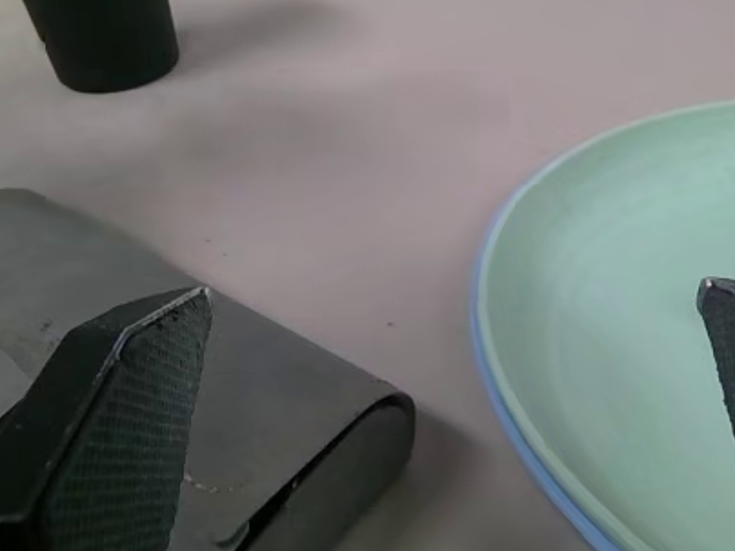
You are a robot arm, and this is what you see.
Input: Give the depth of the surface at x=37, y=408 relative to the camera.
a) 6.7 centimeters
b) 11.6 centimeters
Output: a) 6.7 centimeters
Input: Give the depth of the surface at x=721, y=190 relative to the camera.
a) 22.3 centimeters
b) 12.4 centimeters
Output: a) 22.3 centimeters
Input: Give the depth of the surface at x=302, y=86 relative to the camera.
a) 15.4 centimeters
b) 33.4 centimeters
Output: b) 33.4 centimeters
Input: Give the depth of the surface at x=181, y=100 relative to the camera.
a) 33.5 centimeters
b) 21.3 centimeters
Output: a) 33.5 centimeters
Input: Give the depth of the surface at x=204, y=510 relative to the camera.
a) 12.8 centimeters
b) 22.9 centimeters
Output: a) 12.8 centimeters
